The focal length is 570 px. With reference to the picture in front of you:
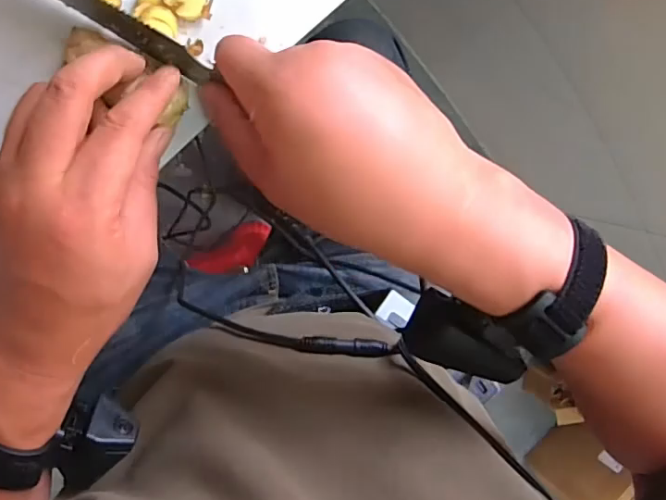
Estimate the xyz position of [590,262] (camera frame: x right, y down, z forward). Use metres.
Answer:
(0.119, 0.007, 0.243)

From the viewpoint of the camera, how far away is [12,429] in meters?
0.248

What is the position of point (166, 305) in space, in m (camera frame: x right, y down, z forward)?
(-0.154, 0.053, 0.514)

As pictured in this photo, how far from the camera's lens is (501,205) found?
23.8cm

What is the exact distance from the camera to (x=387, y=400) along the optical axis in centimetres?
32.0

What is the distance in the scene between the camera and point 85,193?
0.678 feet

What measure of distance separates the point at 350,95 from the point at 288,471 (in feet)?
0.570

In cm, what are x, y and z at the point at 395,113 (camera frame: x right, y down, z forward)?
(2.8, -5.7, 23.7)

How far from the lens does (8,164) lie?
210mm

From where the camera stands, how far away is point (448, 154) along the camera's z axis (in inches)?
9.51

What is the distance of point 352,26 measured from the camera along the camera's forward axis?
590 mm

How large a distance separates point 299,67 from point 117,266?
0.377 feet

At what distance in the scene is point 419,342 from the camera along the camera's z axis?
28.5cm

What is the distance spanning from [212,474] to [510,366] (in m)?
0.166

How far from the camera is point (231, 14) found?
287 mm
